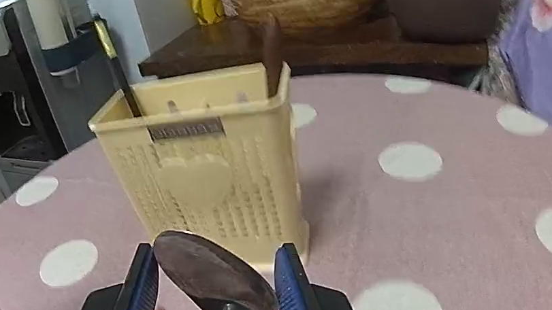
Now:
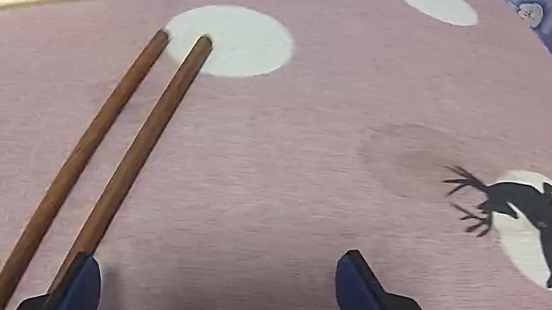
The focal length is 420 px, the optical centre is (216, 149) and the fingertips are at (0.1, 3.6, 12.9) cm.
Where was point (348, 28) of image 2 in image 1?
[489, 292]
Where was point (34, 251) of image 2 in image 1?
out of view
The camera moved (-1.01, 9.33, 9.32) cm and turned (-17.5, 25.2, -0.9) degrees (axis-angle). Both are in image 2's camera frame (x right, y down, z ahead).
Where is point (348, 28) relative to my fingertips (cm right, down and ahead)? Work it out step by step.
Same point in image 1: (489, 292)
Lens distortion: too large to triangulate
Depth ≈ 24.0 cm
Right of the camera ≈ 8.1 cm
Down from the camera ≈ -7.4 cm
From the fingertips = (right, down, depth) - fingertips = (8.1, -7.4, 24.0) - (0.1, 3.6, 12.9) = (8.0, -11.0, 11.1) cm
Would closing now pinch that exact spot? no
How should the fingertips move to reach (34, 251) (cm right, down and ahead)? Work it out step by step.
Same point in image 1: out of view, so can't triangulate
Depth ≈ 13.6 cm
Right of the camera ≈ -6.5 cm
Down from the camera ≈ 3.7 cm
From the fingertips = (right, down, depth) - fingertips = (-6.5, 3.7, 13.6) - (0.1, 3.6, 12.9) = (-6.6, 0.1, 0.7) cm
Would closing now pinch that exact spot? no
